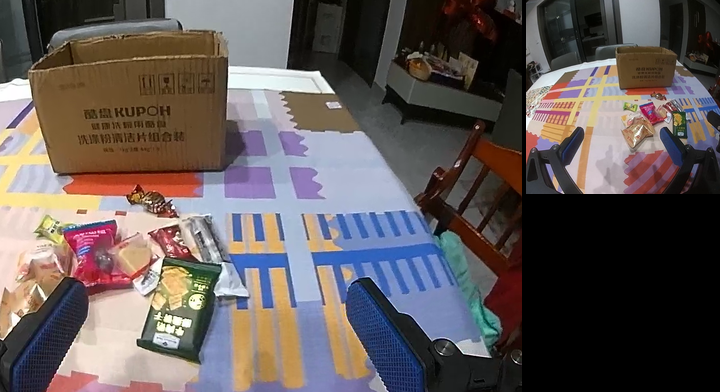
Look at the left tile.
As the crow flies, the open cardboard box at (134, 108) to the green cracker pack at (181, 302) is 0.215 m.
As for the open cardboard box at (134, 108) and the pink pack at (93, 251), the farther away is the open cardboard box.
Checking the red-gold candy at (153, 200) against the green cracker pack at (181, 302), the farther from the camera turns out to be the red-gold candy.
To grasp the green cracker pack at (181, 302), the gripper must open about 0.053 m.
